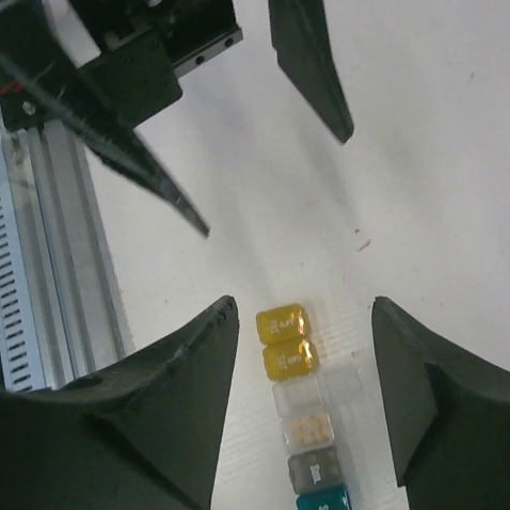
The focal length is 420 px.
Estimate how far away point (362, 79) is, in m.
0.441
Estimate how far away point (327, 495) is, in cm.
30.7
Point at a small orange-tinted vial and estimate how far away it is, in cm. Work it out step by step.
Pixel: (288, 360)
Opposite edges: (265, 366), (316, 352)
Span in the image = √((316 − 265)² + (366 − 352)²) = 53 px
Actual span ≈ 4.3 cm
Depth = focal length × actual span / span in the image = 420 × 4.3 / 53 = 34.1 cm
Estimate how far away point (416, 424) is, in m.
0.092
